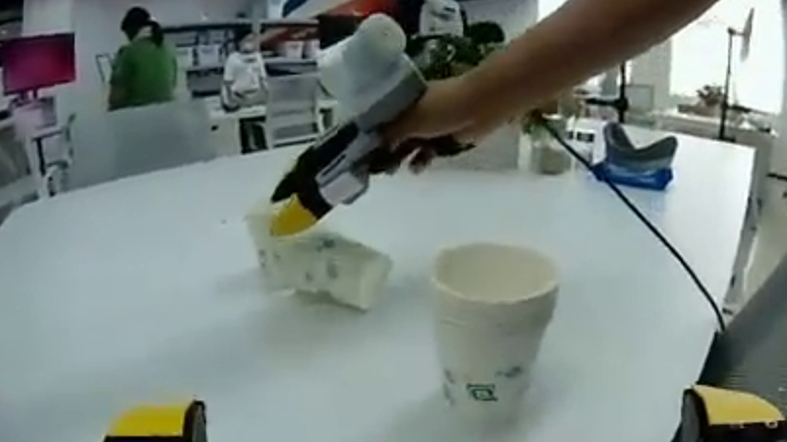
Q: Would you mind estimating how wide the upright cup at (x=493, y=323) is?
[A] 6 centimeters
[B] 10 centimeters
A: A
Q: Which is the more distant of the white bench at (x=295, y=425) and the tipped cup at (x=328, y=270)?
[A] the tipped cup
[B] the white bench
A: A
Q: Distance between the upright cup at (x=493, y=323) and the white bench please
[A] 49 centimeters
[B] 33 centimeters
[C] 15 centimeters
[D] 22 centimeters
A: C
